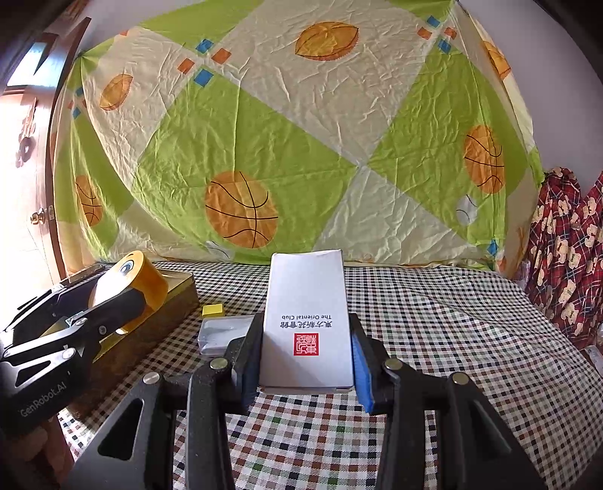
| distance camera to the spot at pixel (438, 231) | 43.0 cm. |
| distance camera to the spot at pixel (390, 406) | 6.4 cm. |
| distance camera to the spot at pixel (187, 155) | 40.6 cm. |
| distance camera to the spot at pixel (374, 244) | 45.3 cm. |
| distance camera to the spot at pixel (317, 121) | 38.2 cm. |
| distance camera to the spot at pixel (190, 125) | 38.5 cm. |
